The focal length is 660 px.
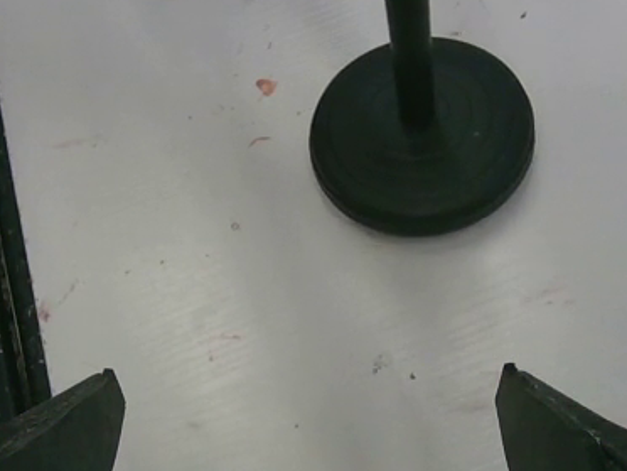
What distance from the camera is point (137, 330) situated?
339 millimetres

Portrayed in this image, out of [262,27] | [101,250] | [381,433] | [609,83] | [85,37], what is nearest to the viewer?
[381,433]

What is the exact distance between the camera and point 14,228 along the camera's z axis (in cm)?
38.5

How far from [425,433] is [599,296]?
10.1 cm

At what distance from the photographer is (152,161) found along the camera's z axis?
0.38 meters

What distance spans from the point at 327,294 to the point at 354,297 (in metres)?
0.01

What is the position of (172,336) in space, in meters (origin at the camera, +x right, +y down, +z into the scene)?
(-0.071, 0.051, 0.334)

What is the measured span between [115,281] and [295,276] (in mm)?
99

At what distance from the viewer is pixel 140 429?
0.32 m

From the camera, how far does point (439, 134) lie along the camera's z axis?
33.3 cm

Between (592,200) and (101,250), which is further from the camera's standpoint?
(101,250)

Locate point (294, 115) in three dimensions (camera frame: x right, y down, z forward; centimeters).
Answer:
(-1.0, -6.5, 37.2)

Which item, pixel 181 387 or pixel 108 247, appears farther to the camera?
pixel 108 247

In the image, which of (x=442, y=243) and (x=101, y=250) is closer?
(x=442, y=243)

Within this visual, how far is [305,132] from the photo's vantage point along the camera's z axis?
36.7 cm

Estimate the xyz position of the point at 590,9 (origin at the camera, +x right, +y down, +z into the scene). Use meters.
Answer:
(0.149, -0.120, 0.361)

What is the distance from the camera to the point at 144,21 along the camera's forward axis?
425 millimetres

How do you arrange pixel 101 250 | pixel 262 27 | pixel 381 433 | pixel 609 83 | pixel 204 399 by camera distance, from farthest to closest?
pixel 262 27, pixel 101 250, pixel 609 83, pixel 204 399, pixel 381 433

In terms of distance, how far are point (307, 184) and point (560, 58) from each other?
0.15 m

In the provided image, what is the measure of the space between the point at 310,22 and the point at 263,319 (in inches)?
7.07

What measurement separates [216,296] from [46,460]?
0.23 metres

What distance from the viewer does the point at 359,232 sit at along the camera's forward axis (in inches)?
13.21

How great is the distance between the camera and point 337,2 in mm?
399
